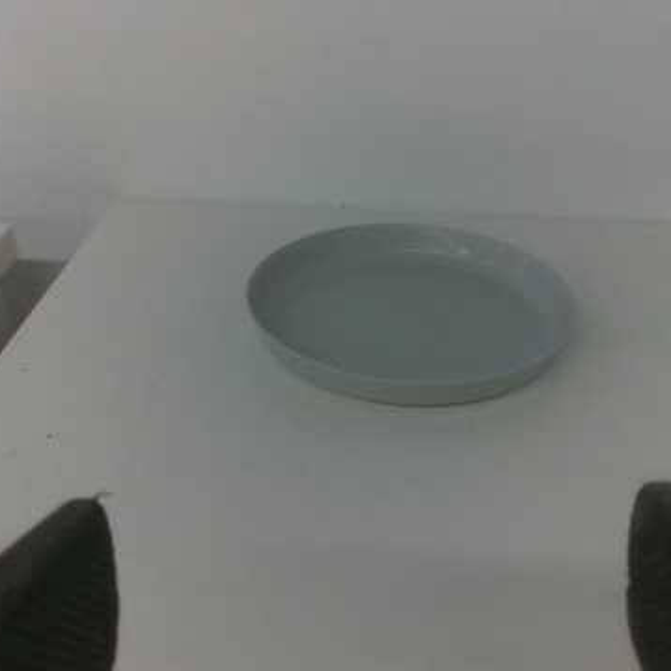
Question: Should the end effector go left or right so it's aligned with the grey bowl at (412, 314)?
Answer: Right

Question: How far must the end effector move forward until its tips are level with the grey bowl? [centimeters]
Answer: Approx. 35.4 cm

